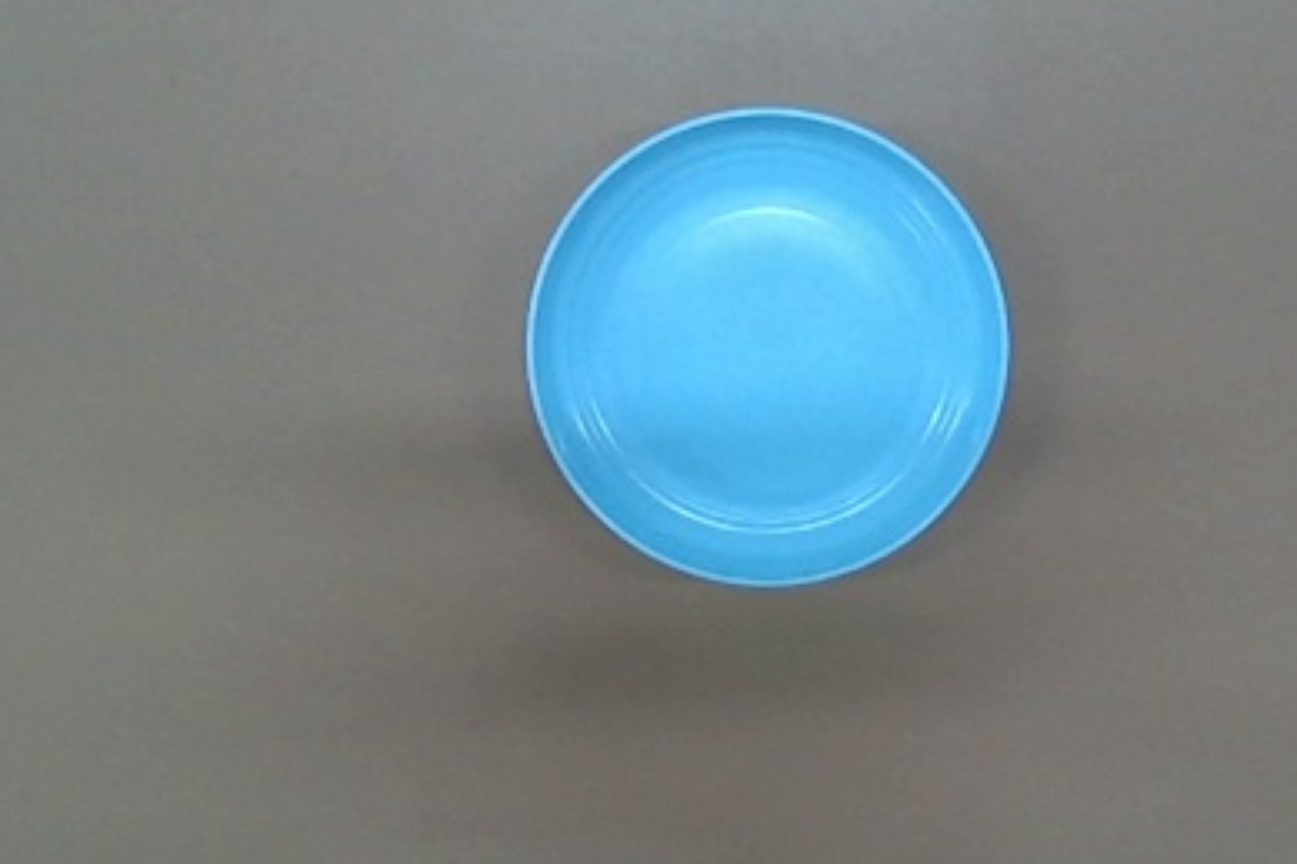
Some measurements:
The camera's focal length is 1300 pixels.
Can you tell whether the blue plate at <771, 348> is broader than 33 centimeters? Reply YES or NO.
NO
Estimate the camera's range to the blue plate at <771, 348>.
546 millimeters or so.
